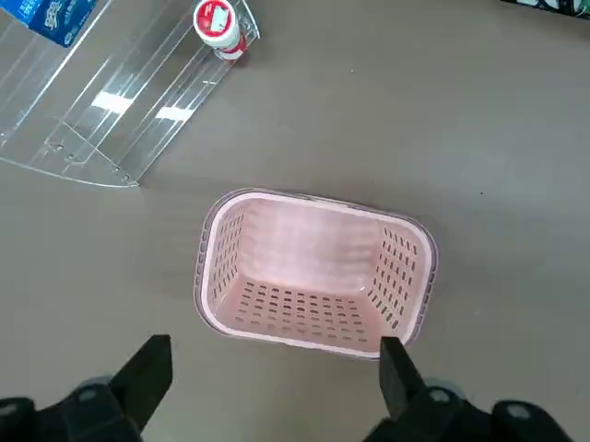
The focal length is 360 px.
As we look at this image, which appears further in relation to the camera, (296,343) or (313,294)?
(313,294)

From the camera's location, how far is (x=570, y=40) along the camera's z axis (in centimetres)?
57.2

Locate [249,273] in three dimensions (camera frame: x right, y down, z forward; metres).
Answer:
(-0.082, 0.083, 0.624)

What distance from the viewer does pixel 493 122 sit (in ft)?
1.948

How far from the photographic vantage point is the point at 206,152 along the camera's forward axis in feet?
1.945

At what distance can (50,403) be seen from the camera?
2.195 ft

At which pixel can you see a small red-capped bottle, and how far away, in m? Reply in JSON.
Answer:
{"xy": [216, 21], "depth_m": 0.446}

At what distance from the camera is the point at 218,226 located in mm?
439

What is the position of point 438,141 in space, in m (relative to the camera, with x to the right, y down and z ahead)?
(0.238, -0.142, 0.598)

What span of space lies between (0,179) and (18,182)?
30 mm

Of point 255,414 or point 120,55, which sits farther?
point 255,414

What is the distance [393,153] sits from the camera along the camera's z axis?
60.0 centimetres

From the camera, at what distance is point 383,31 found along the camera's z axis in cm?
56.3

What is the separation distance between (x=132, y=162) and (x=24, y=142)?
0.574 ft

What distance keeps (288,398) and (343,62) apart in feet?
1.999

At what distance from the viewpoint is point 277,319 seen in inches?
20.45

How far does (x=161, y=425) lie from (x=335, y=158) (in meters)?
0.602
